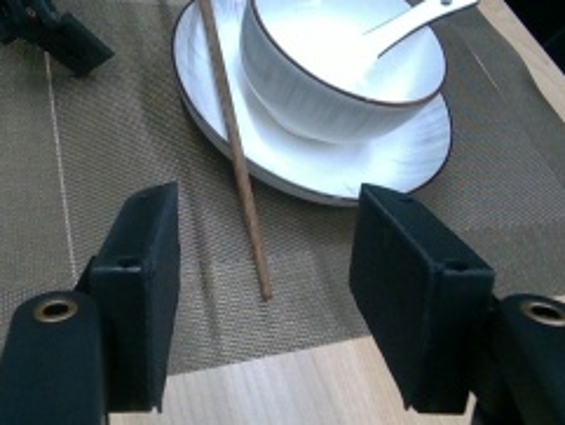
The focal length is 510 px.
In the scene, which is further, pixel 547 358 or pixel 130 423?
pixel 130 423

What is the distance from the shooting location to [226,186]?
0.926 feet

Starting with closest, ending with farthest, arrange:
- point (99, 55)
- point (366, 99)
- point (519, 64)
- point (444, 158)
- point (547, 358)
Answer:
1. point (547, 358)
2. point (366, 99)
3. point (99, 55)
4. point (444, 158)
5. point (519, 64)

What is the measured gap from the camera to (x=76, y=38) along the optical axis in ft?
0.840

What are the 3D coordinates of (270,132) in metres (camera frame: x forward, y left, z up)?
(0.306, 0.008, 0.048)

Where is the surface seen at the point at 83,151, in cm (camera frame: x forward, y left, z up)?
(25.9, 10.6, 3.2)

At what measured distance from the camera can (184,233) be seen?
10.08 inches

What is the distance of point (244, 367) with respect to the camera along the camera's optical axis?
23.1cm

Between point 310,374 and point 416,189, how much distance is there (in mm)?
116

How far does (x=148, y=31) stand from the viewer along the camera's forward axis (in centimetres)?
32.7

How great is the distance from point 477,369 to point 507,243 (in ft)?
0.936

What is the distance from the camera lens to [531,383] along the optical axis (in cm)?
6.4

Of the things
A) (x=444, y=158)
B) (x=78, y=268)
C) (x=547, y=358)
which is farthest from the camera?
(x=444, y=158)

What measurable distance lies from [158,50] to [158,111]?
54 millimetres

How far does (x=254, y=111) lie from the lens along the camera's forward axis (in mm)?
307

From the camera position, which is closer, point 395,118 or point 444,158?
point 395,118

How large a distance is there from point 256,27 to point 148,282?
206 millimetres

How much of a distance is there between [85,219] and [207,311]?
74 mm

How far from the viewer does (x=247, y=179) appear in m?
0.244

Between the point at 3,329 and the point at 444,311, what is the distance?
0.613ft

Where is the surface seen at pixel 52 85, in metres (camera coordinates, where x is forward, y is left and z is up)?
(0.275, 0.131, 0.072)

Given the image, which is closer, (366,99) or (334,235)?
(366,99)

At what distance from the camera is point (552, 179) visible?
39.9cm
